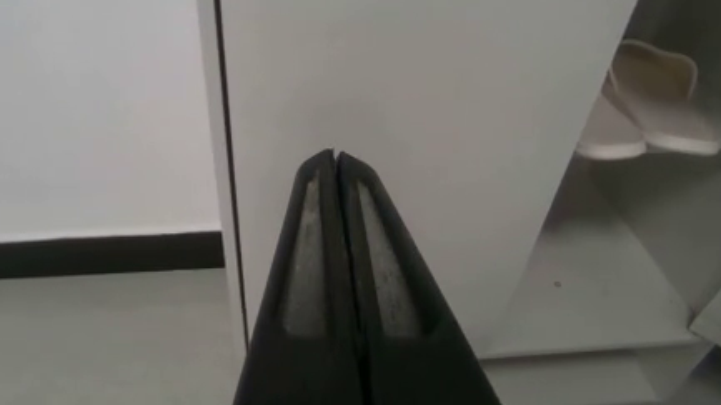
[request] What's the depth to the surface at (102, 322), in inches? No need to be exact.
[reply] The depth is 31 inches.
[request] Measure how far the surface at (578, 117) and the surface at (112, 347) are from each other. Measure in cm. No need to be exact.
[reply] My estimate is 67 centimetres.
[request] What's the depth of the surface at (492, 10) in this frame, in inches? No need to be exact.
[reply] Estimated at 14 inches.
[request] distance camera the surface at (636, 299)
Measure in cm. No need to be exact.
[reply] The depth is 73 centimetres.
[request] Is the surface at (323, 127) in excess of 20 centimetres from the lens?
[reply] yes
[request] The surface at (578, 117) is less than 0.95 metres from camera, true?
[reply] yes
